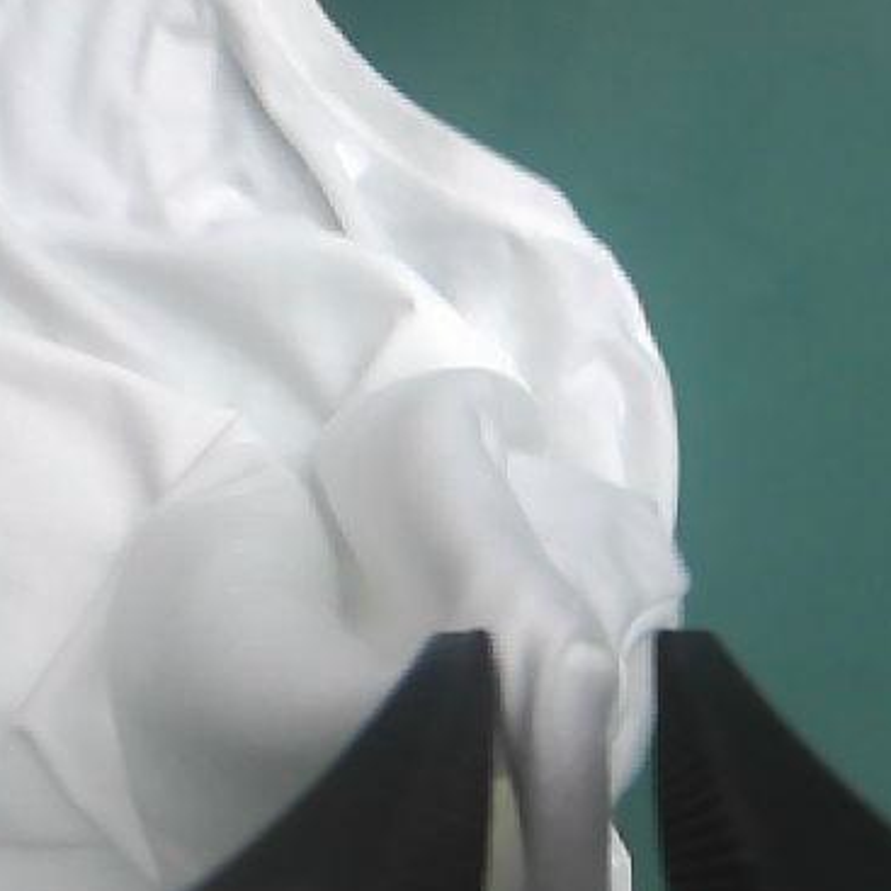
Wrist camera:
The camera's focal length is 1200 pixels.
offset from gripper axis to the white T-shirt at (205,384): 115 millimeters to the left, 60 millimeters down.
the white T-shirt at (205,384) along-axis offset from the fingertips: 264 millimeters.
